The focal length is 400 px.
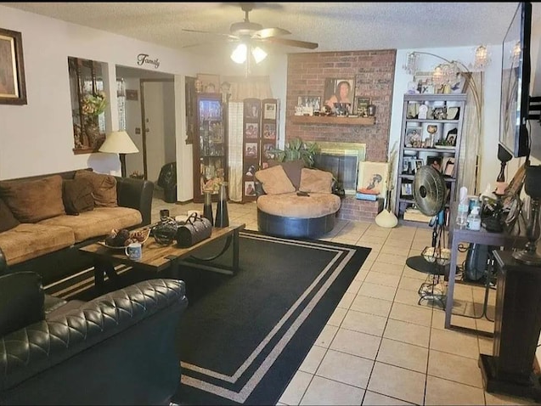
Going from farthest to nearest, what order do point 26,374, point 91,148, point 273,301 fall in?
point 91,148, point 273,301, point 26,374

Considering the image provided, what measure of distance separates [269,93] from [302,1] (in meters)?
4.75

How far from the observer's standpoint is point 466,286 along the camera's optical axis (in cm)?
339

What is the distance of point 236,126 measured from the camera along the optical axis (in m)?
6.07

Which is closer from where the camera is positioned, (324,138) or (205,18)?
(205,18)

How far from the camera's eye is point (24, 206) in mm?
3322

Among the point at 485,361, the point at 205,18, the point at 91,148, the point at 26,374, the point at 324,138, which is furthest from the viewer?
the point at 324,138

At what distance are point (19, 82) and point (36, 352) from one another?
3108mm

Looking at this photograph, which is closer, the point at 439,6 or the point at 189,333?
the point at 189,333

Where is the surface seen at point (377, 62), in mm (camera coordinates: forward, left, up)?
(5267, -1419, 1864)

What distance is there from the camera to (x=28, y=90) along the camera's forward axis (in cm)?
366

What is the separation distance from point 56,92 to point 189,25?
58.2 inches

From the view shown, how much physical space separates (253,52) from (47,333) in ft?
10.1

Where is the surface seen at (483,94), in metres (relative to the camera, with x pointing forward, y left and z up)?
(4.86, -2.61, 1.32)

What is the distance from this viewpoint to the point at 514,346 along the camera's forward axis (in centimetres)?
202

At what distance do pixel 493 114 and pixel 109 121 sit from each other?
182 inches

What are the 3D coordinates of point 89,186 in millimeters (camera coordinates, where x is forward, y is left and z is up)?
(3867, 1763, 161)

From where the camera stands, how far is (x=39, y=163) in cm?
383

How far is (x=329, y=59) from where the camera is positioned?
551 cm

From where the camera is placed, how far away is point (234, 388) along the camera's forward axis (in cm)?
204

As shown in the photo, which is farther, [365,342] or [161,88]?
[161,88]

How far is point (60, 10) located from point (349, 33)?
2.75m

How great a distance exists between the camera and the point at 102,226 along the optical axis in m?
3.53
